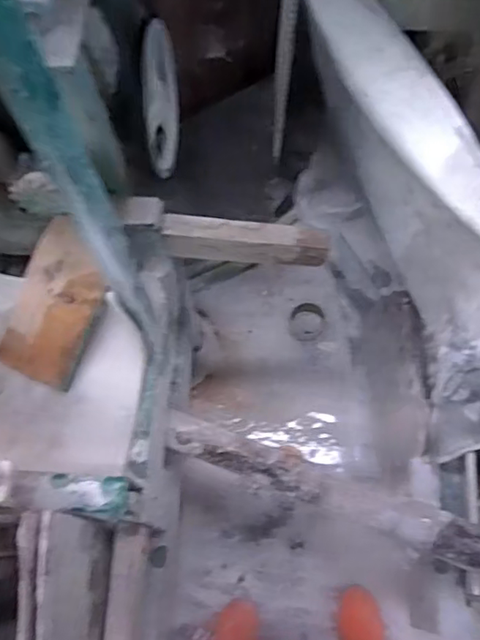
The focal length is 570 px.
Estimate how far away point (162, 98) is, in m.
0.846
